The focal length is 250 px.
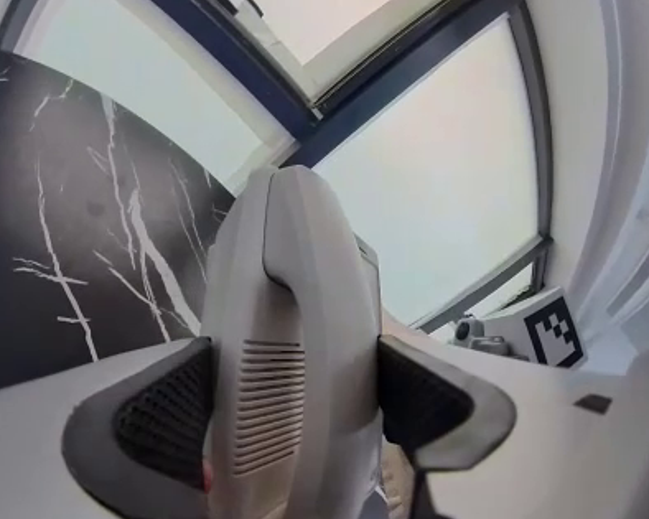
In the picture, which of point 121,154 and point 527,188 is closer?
point 121,154

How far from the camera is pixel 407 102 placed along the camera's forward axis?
710mm

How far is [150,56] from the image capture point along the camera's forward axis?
420 millimetres

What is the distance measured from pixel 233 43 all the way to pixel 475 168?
3.447ft

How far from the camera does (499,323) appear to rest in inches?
7.29

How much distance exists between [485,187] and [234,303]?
1.31m

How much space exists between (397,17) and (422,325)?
1.84m

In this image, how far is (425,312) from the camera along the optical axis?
5.678 ft

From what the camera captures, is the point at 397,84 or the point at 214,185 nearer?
the point at 214,185

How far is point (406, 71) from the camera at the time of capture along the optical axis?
1.784 feet

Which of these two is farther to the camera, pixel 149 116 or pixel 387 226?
pixel 387 226

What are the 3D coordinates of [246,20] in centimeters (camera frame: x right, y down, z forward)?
(-19.1, -60.7, 43.9)

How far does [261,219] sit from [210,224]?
0.801 feet

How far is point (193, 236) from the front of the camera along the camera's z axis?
0.28 m

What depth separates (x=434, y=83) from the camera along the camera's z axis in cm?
67.8

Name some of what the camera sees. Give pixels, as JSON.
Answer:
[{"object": "handset", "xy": [287, 307]}]

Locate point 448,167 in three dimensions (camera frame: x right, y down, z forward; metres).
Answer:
(0.522, -0.365, 0.933)

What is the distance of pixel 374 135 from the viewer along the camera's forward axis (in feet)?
2.51
